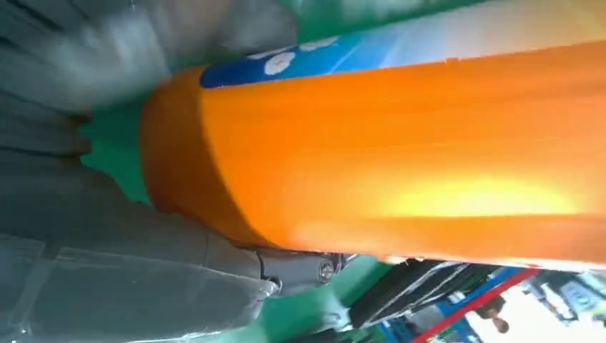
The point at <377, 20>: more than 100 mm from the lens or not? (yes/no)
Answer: Yes
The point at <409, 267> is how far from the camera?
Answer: 60.1 cm
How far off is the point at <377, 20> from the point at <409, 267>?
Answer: 52.6 cm
